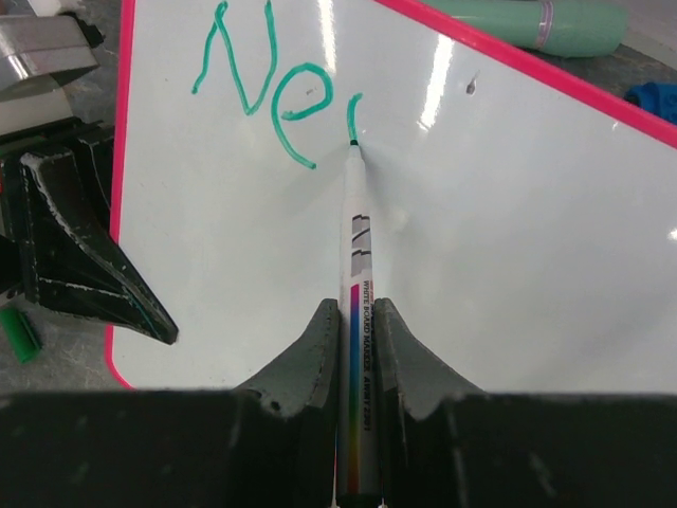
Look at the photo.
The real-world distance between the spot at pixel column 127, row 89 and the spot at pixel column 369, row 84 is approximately 4.5 inches.
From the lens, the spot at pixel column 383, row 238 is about 7.9 inches away.
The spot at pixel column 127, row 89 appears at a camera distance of 8.3 inches.
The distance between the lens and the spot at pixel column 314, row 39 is 6.7 inches.
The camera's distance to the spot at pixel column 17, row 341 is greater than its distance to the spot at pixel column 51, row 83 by 4.9 inches.
